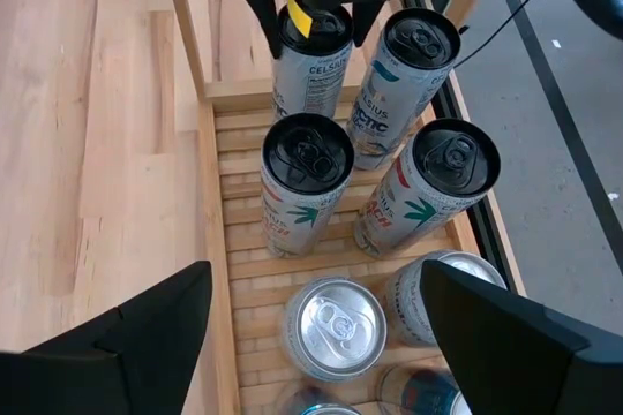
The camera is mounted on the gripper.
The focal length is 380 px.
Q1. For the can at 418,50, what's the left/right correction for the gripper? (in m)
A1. Looks like 0.082 m to the right.

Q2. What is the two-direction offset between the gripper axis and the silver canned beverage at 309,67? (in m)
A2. Shift 0.005 m to the right and 0.057 m up.

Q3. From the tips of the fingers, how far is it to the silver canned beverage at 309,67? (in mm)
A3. It's 180 mm.

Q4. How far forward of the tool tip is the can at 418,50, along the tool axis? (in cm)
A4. Approximately 18.8 cm.

